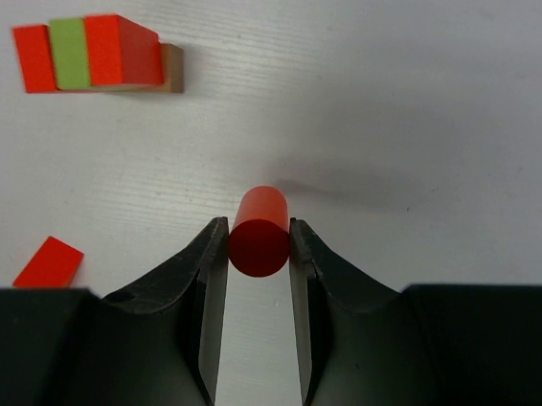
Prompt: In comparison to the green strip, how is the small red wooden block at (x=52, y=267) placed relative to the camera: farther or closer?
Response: Farther.

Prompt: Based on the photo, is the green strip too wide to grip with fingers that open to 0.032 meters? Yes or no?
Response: No.

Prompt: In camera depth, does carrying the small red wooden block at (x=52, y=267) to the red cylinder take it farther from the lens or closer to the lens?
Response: Closer.

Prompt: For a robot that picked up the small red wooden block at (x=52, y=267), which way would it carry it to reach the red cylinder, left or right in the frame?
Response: Right.

